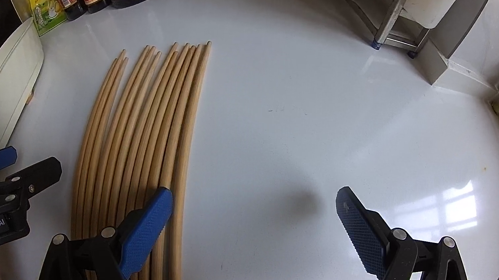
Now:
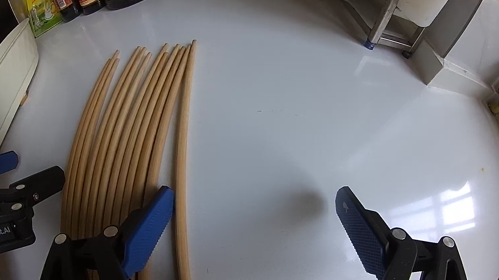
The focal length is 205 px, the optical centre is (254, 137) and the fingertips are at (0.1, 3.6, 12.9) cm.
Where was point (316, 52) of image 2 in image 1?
[323, 53]
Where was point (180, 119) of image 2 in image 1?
[188, 118]
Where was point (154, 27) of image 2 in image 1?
[161, 25]
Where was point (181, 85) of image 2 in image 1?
[192, 84]
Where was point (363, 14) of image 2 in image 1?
[369, 14]
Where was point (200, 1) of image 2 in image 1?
[208, 0]
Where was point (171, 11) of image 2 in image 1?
[178, 10]
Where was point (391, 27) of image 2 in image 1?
[397, 28]
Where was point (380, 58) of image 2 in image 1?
[386, 57]
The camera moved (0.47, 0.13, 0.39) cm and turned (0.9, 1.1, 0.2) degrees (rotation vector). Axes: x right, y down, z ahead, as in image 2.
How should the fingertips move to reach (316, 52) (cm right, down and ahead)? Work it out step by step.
Match in image 1: (323, 53)
Lens distortion: too large to triangulate
Estimated depth ≈ 18.3 cm
Right of the camera ≈ 6.1 cm
Down from the camera ≈ -8.5 cm
From the fingertips = (right, down, depth) − fingertips = (6.1, -8.5, 18.3) − (0.1, 3.6, 12.9) = (6.0, -12.1, 5.4) cm
If I closed now, would that point be between the fingertips? no
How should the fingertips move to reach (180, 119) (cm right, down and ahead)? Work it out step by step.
Match in image 1: (188, 118)
Lens distortion: small
Without the rotation = (188, 118) rotated by (-0.9, -1.1, -0.2) degrees = (184, 121)
Parallax in x = 184 − 180 = 4 px, too small to triangulate
Estimated depth ≈ 13.6 cm
Right of the camera ≈ -5.2 cm
Down from the camera ≈ -1.3 cm
From the fingertips = (right, down, depth) − fingertips = (-5.2, -1.3, 13.6) − (0.1, 3.6, 12.9) = (-5.3, -4.9, 0.7) cm
If I closed now, would that point be between the fingertips? no
